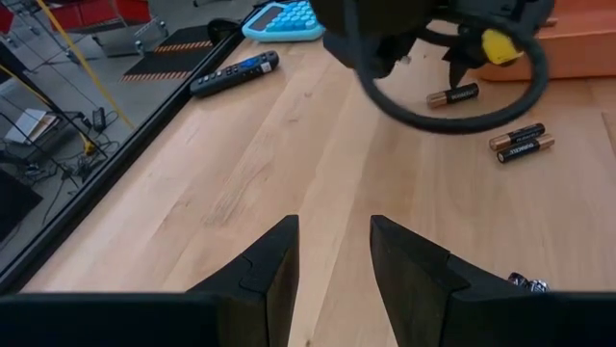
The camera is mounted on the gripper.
is the orange tray at (578,41) left of the jaws
(Y/N)
=> N
is the small dark battery at (540,144) left of the jaws
(Y/N)
=> N
How far does the arm still need to advance before the fingertips are even with the orange tray at (578,41)? Tell me briefly.
=> Roughly 19.0 centimeters.
How far ahead of the fingertips is the small dark battery at (540,144), measured along the gripper's pointing direction? Answer in a sentence.
=> That'd be 14.6 centimeters.
